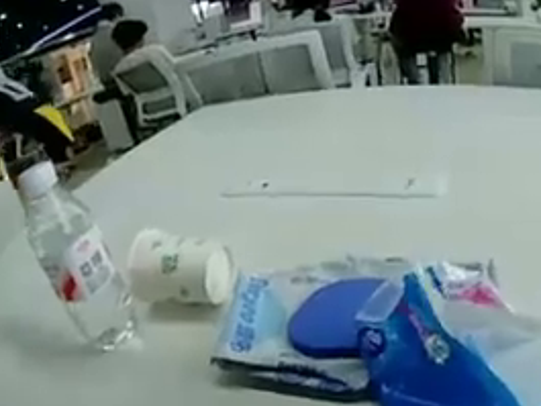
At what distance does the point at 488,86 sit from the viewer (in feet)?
3.164

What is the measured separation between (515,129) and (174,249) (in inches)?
23.57

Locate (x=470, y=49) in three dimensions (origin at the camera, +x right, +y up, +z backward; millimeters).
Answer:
(1417, 1205, -2833)

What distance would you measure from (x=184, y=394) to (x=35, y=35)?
6452 mm

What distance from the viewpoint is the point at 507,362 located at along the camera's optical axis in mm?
181

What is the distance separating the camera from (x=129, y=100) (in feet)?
11.244

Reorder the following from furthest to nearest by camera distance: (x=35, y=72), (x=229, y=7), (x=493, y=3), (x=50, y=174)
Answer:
(x=35, y=72) → (x=493, y=3) → (x=229, y=7) → (x=50, y=174)

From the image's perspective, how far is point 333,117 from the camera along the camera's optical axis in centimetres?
88.8

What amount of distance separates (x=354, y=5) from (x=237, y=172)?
112.06 inches

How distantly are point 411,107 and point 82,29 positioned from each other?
5901 mm

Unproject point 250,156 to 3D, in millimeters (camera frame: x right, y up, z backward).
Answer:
(-36, 84, -770)

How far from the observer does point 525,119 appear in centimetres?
69.7

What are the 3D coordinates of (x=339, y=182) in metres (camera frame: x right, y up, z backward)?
(0.093, 0.029, -0.581)

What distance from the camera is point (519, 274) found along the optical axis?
0.336 m

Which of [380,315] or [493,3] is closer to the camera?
[380,315]

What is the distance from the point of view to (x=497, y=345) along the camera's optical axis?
19.0 cm

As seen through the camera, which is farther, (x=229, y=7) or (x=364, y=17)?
(x=229, y=7)

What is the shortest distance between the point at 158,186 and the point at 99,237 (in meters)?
0.411

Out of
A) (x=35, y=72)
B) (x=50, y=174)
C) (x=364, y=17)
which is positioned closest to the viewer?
(x=50, y=174)

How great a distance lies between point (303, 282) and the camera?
0.372 m

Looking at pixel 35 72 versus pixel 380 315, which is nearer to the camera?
pixel 380 315

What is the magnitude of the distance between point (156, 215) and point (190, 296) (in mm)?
282

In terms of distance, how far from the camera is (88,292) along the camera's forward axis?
0.344 meters
